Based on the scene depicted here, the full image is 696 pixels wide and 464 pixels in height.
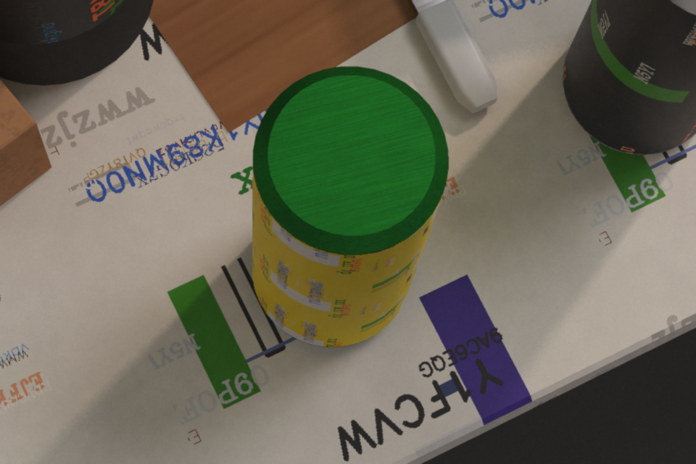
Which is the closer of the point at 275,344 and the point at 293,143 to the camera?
the point at 293,143

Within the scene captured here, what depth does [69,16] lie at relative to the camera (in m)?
0.592

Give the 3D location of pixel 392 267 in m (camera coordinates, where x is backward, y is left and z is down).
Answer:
(-0.533, -0.013, 0.010)

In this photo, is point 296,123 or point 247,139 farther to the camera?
point 247,139

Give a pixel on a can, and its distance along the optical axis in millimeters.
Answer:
[343,202], 503 millimeters

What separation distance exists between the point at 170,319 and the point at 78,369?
0.034 m

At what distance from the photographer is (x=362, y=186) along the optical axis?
504 millimetres

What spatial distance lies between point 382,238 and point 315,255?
0.81 inches

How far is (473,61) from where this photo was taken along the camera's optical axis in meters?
0.646

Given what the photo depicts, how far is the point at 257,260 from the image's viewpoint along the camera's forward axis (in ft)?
1.912

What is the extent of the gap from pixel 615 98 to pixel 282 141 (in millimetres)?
146

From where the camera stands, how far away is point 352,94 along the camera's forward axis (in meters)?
0.511

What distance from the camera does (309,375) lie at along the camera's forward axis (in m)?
0.626

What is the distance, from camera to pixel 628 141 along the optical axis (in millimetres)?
635

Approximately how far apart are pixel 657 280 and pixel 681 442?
81.2cm

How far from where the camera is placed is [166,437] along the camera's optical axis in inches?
24.36

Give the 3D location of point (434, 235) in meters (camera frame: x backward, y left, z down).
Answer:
(-0.641, -0.029, 0.001)

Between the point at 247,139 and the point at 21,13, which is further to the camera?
the point at 247,139
